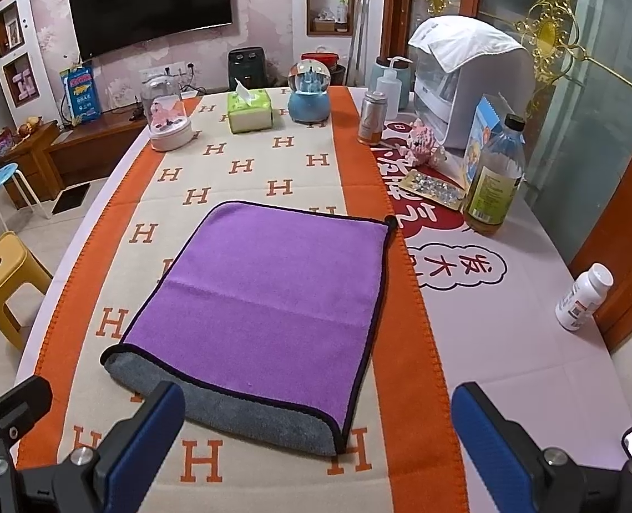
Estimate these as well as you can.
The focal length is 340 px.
Prompt: Compare the depth of the point at x=51, y=263 and the point at x=36, y=364. Which is farther?
Response: the point at x=51, y=263

Prompt: Depth of the point at x=591, y=166 from the viewer?
Response: 53.1cm

Prompt: Looking at this photo, what's the depth of the point at x=166, y=387?
Response: 9.9cm

